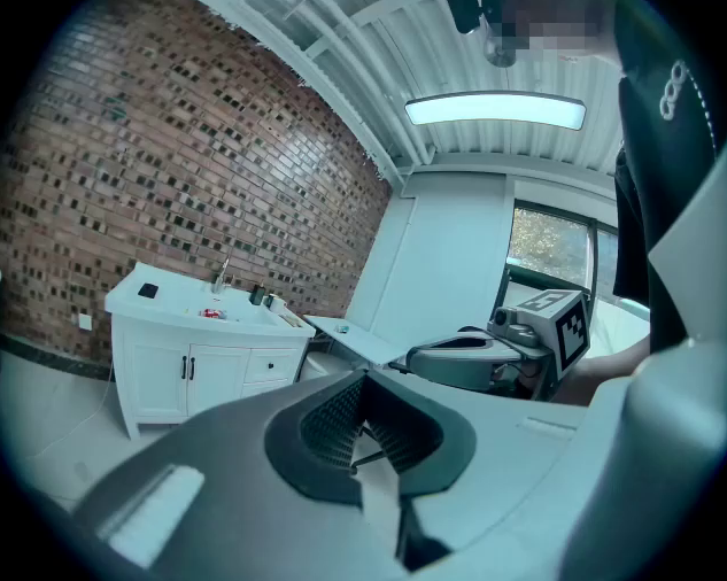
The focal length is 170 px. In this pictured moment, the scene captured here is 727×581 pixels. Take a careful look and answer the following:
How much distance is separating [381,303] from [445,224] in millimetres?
1032

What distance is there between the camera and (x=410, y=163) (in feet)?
5.865

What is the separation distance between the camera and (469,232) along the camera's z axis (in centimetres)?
142.9

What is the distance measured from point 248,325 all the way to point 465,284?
5.205 ft

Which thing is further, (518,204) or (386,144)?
(386,144)

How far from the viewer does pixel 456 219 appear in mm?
1511

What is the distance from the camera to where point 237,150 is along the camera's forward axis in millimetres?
740

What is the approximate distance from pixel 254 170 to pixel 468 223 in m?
1.797

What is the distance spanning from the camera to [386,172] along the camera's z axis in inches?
69.34

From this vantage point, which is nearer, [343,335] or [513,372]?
[513,372]

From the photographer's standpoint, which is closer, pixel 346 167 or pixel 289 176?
pixel 289 176

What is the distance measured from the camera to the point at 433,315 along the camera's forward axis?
1.494 metres

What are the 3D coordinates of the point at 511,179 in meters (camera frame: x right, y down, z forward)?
(1.471, -1.106, 1.221)

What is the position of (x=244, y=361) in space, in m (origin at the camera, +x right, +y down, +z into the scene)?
(-0.607, 0.360, 0.752)

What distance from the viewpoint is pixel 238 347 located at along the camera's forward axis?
71.6 centimetres

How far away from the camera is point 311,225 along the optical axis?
1.342m

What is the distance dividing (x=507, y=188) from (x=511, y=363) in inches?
78.74

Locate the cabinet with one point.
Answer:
(194, 374)
